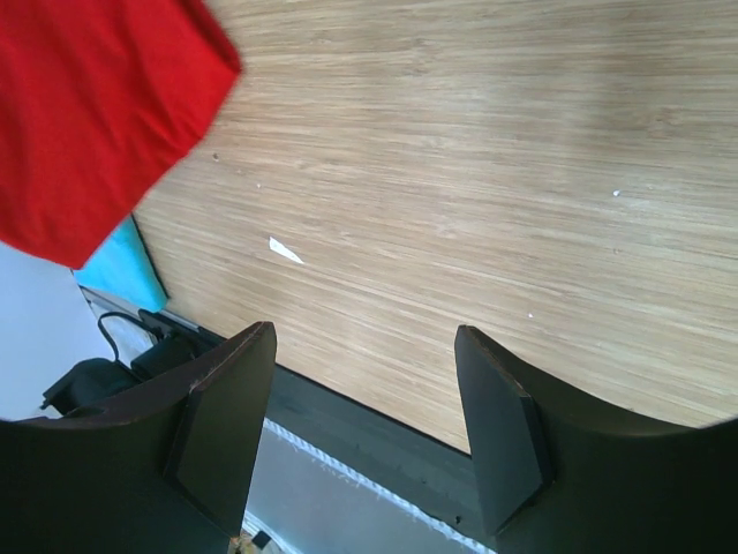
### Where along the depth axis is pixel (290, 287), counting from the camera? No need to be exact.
37 cm

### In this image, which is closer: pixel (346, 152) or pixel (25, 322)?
pixel (346, 152)

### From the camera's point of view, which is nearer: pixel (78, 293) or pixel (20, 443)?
pixel (20, 443)

